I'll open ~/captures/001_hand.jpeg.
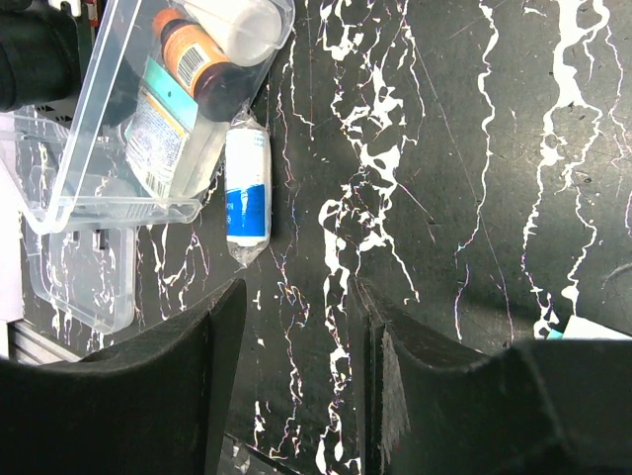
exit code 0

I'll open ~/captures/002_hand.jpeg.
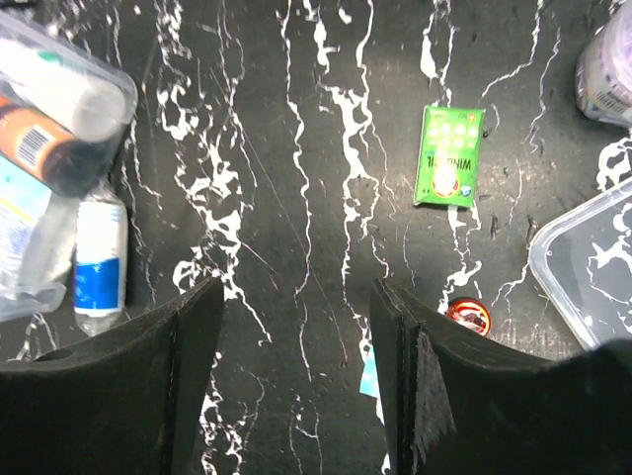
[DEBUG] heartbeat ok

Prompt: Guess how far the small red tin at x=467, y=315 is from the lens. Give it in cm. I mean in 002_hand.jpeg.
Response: Approximately 23.6 cm.

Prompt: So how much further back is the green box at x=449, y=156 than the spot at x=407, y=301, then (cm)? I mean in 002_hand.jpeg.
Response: Approximately 11.1 cm.

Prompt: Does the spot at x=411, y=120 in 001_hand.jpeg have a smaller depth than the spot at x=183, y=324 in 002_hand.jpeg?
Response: No.

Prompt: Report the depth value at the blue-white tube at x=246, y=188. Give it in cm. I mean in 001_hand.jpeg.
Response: Approximately 27.4 cm.

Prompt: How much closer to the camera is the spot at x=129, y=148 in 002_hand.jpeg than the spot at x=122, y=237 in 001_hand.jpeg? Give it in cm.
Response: 11.3 cm.

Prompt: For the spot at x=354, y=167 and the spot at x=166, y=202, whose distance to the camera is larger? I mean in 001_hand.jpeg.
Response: The spot at x=166, y=202.

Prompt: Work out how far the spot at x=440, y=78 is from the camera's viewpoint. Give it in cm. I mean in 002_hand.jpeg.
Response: Approximately 24.4 cm.

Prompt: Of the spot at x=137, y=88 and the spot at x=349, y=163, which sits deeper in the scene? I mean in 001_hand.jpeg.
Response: The spot at x=349, y=163.

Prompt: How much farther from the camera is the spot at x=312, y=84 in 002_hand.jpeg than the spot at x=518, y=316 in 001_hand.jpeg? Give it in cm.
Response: 5.9 cm.

